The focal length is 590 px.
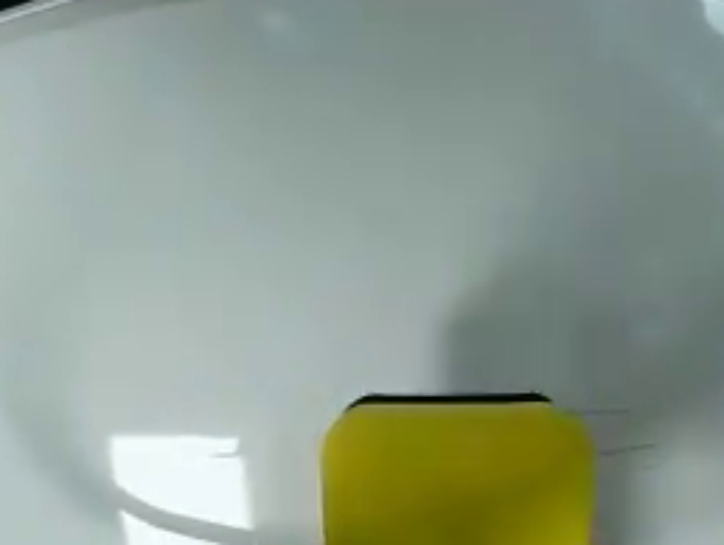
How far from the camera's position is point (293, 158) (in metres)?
0.176

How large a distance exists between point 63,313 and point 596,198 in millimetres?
176

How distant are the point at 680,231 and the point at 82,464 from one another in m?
0.209

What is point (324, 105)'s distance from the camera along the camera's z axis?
0.176m

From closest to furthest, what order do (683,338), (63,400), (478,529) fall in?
(478,529) → (683,338) → (63,400)

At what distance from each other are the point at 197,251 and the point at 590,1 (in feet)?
0.484

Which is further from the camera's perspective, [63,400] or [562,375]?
[63,400]

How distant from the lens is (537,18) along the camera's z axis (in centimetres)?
16.9

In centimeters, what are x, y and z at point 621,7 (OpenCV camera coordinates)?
(8.1, -8.9, 16.6)

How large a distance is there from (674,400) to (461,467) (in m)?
0.102

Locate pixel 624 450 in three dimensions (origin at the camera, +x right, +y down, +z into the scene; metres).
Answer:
(0.077, 0.053, 0.158)

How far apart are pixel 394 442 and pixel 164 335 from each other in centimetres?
10.9

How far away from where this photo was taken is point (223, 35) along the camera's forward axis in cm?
18.2

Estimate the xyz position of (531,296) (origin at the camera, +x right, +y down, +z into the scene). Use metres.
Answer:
(0.048, 0.007, 0.165)

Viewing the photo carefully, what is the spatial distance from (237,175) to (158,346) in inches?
2.29

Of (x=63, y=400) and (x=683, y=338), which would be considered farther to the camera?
(x=63, y=400)

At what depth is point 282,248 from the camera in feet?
0.574

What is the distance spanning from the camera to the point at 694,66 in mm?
162

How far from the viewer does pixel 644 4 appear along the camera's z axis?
0.542 ft

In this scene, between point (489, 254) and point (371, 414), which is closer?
point (371, 414)

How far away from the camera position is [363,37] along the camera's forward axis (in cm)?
17.6

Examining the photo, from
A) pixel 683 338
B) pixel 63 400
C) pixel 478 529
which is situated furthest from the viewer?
pixel 63 400

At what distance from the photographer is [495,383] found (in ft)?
0.540
